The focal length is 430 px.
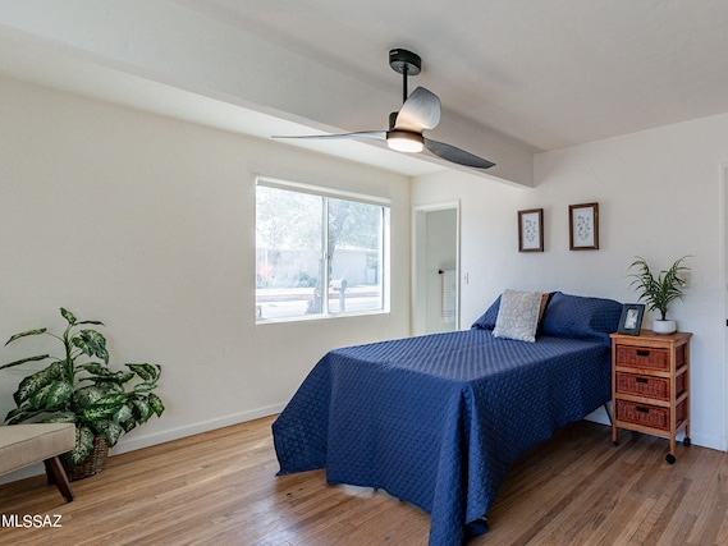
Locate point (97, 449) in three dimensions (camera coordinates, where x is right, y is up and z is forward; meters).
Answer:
(-1.64, -1.09, 2.60)

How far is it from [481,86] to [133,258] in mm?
2589

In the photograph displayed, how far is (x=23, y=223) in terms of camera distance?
2.59 m

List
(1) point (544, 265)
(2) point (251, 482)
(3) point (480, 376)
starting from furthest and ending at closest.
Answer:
(1) point (544, 265), (2) point (251, 482), (3) point (480, 376)

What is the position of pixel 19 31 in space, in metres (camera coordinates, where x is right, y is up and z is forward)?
(-1.16, 0.82, 1.43)

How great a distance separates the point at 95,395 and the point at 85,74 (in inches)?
74.9

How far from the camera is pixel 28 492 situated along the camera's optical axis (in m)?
2.40

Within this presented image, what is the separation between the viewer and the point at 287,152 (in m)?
3.83

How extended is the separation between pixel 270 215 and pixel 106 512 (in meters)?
2.45

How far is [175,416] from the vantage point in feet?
10.5

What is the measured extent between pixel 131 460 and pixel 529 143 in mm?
3869

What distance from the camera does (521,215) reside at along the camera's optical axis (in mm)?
4032

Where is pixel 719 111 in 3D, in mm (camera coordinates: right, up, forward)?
(2437, 1105, 2951)

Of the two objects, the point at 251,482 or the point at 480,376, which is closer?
the point at 480,376

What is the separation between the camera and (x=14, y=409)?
250 cm

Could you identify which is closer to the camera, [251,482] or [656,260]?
[251,482]

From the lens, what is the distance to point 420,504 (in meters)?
2.08

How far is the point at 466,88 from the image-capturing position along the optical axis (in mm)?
2534

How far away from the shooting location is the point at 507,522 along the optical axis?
213cm

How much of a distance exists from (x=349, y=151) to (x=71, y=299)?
8.12 ft

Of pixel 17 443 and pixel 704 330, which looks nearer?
pixel 17 443

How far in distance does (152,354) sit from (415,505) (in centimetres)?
212

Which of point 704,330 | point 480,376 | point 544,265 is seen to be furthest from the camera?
point 544,265
